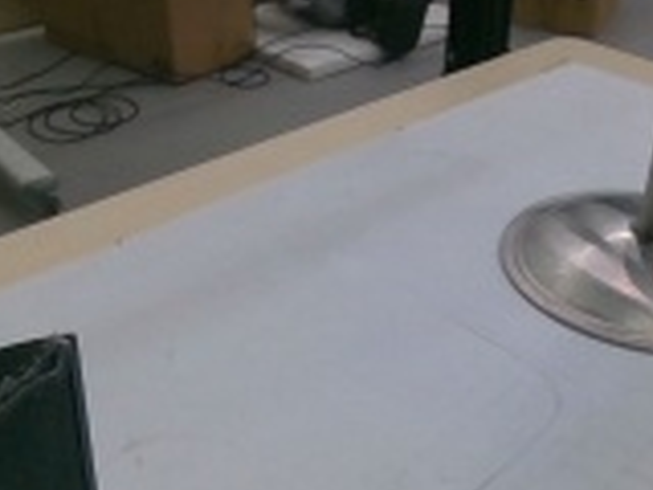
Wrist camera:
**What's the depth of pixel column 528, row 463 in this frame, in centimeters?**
Around 31.8 cm.

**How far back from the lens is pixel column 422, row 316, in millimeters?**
Around 399 mm.

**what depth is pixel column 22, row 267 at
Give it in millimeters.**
Around 437 mm.

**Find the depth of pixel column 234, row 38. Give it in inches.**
Around 94.3 in.

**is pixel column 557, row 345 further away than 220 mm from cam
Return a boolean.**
True

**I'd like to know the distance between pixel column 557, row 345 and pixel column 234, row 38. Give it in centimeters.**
Around 212.2 cm.

